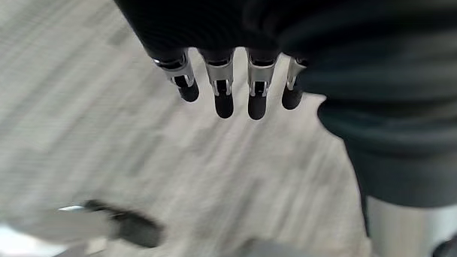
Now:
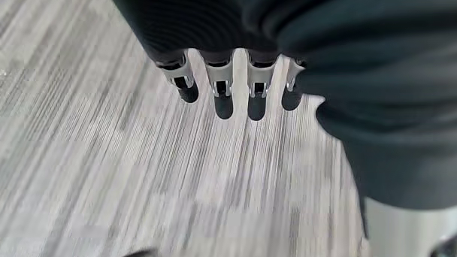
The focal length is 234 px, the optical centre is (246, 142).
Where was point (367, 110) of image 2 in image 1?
on the gripper
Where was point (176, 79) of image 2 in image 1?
on the gripper
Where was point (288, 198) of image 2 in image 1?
[256, 167]
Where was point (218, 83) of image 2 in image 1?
on the gripper
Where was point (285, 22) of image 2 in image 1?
on the gripper
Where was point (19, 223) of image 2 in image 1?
out of view
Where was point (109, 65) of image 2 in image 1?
out of view
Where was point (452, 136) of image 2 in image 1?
on the gripper
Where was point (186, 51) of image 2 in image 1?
on the gripper
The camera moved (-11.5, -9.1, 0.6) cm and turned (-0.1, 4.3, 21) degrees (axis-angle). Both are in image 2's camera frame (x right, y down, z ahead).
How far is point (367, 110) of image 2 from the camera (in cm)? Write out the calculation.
Match in image 1: it moves with the camera, so can't triangulate
Estimated depth ≈ 6.6 cm
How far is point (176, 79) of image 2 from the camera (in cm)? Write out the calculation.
Match in image 1: it moves with the camera, so can't triangulate
Estimated depth ≈ 15.0 cm
